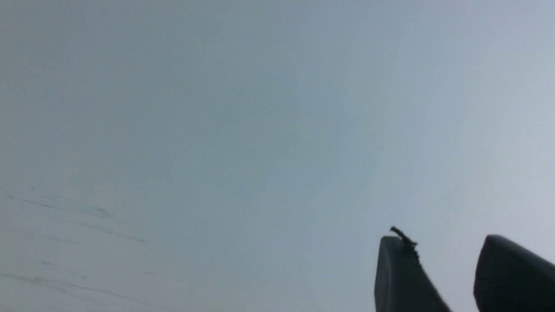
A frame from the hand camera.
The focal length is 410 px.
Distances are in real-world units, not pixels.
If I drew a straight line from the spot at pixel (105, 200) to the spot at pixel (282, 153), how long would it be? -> 0.14 m.
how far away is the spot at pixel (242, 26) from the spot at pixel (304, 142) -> 0.09 m.
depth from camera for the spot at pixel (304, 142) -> 0.31 m.
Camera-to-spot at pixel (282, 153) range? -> 0.31 m.
